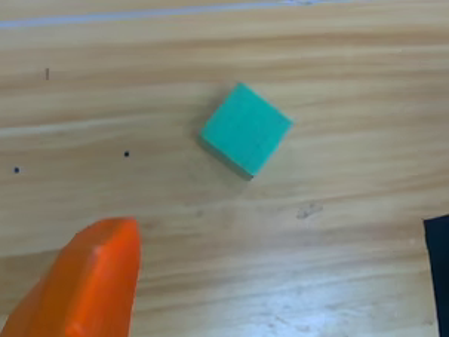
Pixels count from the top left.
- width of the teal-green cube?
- 43mm
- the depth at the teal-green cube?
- 339mm
